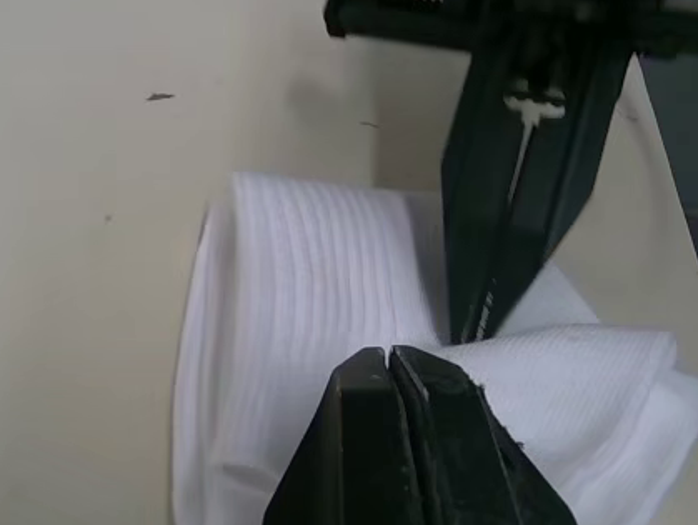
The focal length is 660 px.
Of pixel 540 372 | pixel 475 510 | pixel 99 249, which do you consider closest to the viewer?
pixel 475 510

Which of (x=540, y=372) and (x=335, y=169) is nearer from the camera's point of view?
(x=540, y=372)

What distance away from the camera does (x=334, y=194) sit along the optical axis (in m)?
0.168

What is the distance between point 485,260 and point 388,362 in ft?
0.177

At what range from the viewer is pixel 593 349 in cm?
13.6

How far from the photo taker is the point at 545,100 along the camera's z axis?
0.140m

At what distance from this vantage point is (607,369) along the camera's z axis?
13.6 cm

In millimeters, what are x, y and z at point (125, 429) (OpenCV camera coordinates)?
(-52, 39, 150)

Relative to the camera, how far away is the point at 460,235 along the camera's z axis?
13.8 cm

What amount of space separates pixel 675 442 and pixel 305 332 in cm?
8.2

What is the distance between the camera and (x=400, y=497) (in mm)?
62

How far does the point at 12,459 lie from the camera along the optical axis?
143 mm

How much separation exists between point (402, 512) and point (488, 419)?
1.7 centimetres

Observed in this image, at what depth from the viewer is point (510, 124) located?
0.140 meters

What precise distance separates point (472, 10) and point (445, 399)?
12.1cm

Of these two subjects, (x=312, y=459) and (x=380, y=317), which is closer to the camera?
(x=312, y=459)

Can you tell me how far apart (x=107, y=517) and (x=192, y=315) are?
50mm

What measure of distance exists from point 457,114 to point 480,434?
0.092m

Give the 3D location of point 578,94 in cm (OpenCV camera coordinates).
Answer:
(4.8, -3.5, 13.9)

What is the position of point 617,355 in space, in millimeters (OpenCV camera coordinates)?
(56, 20, 137)

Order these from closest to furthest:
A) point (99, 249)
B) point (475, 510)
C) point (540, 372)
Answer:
point (475, 510)
point (540, 372)
point (99, 249)

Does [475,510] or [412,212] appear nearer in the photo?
[475,510]

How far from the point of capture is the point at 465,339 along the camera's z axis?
0.131m
